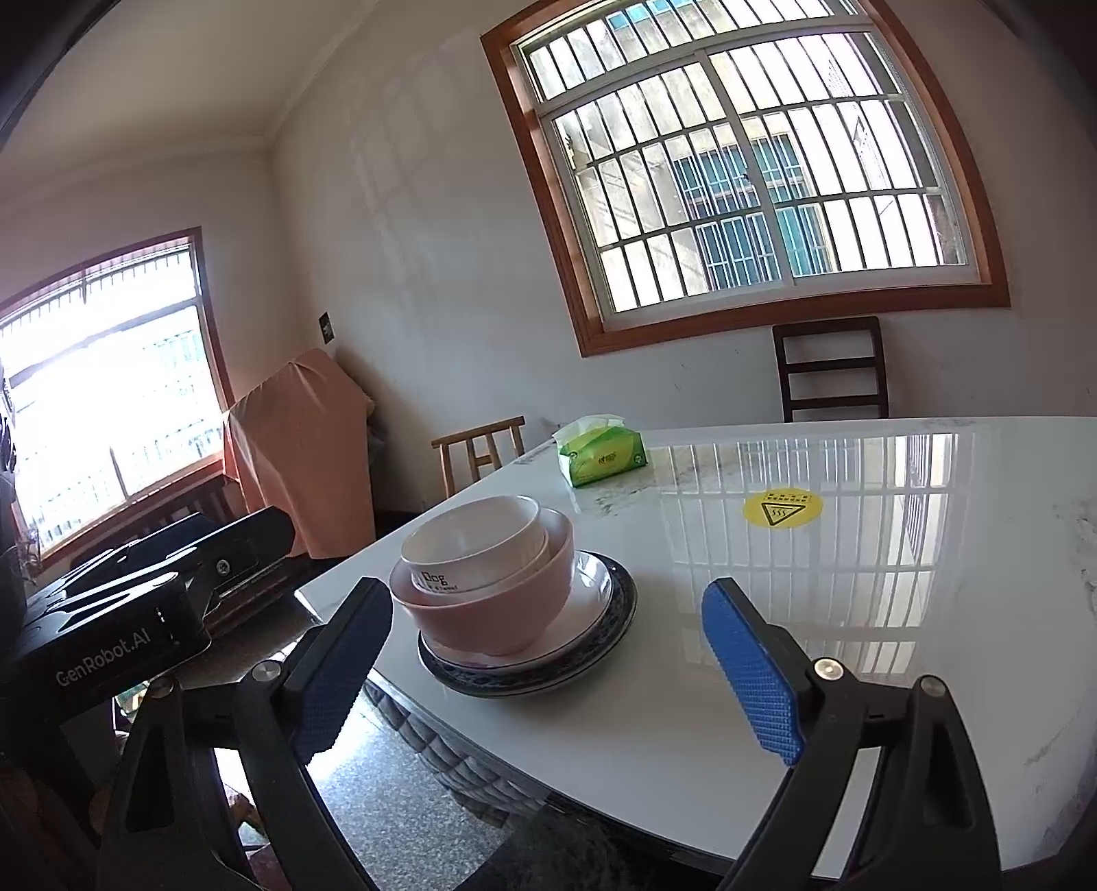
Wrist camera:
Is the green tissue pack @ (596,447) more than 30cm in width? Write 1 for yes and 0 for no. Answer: 0
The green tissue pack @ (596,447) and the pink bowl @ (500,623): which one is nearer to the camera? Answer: The pink bowl
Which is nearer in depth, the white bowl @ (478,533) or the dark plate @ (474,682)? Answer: The dark plate
